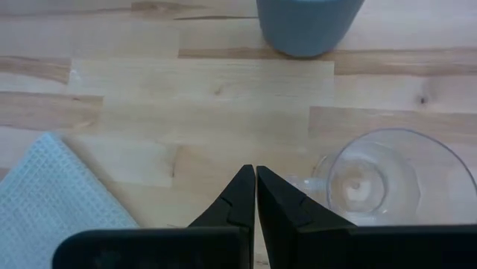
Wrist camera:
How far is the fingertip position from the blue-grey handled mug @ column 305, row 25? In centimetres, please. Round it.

Roughly 12 cm.

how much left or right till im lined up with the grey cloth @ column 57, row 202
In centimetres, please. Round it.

Probably 18 cm left.

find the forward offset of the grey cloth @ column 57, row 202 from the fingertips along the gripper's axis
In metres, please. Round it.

Estimated 0.10 m.

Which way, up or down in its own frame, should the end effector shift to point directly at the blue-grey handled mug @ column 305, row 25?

Move the gripper up.

